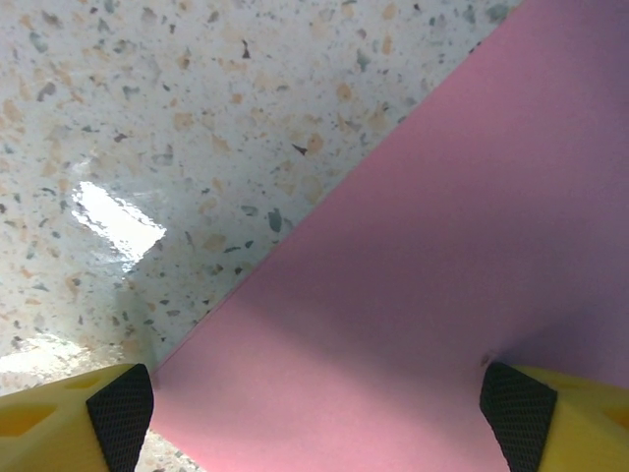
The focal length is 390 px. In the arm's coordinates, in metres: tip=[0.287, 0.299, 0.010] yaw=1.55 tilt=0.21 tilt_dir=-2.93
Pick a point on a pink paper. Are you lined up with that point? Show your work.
Pink paper: at (473, 245)
Going straight down, the gripper lands at: (321, 380)
Gap right in the picture ≈ 0.032 m
Gap up in the picture ≈ 0.035 m
Picture right, in the arm's axes = (cos(yaw), sin(yaw)) = (cos(1.55), sin(1.55)) = (0.021, 1.000)
Picture up, in the arm's axes = (-sin(yaw), cos(yaw)) = (-1.000, 0.021)
Move = gap right · picture right + gap up · picture up = 0.032 · (0.021, 1.000) + 0.035 · (-1.000, 0.021) = (-0.034, 0.033) m
Target = tip + move = (0.287, 0.299) + (-0.034, 0.033) = (0.253, 0.332) m
Distance to move = √((-0.034)² + 0.033²) = 0.047 m
Lined up (within 0.02 m)? 0.047 ≥ 0.02, so no
